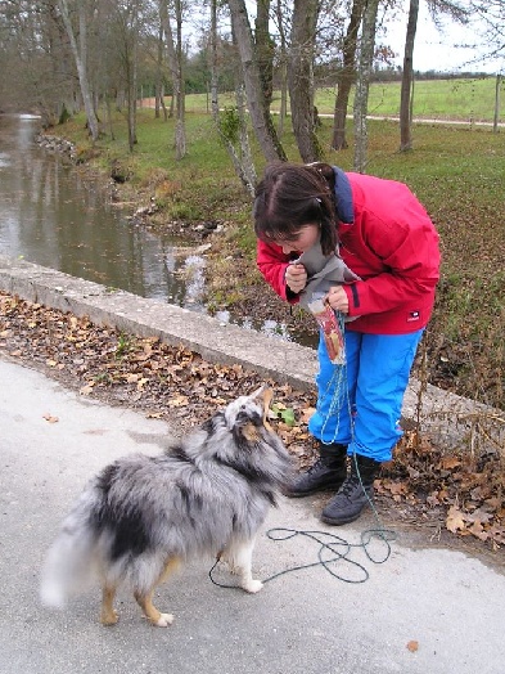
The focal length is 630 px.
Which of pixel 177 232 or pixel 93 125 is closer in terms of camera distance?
pixel 177 232

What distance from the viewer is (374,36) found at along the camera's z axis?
10.2 metres

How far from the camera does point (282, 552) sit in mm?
3542

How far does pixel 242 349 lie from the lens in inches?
229

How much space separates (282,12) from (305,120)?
7.29 feet

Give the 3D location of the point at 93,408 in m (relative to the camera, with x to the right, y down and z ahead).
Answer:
(-1.31, 0.59, 5.15)

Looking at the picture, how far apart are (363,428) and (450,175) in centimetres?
1443

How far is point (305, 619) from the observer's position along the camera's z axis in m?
3.07

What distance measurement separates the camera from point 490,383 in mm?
4968

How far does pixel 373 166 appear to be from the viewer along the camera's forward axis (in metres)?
18.3

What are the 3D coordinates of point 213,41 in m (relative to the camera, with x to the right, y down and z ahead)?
(-1.18, -9.02, 19.43)

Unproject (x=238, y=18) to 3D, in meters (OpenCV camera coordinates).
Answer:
(-0.27, -6.02, 12.04)

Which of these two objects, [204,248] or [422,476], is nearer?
[422,476]

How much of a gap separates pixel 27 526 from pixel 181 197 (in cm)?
1589

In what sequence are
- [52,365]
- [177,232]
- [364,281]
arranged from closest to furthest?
[364,281], [52,365], [177,232]

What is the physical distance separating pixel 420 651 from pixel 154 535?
1.34 m

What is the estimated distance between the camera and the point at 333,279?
3.25 meters

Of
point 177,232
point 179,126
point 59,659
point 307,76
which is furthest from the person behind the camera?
point 179,126

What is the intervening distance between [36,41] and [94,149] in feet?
38.6

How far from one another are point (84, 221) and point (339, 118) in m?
8.80

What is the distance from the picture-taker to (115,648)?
2.87 meters

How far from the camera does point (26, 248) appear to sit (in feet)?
48.1
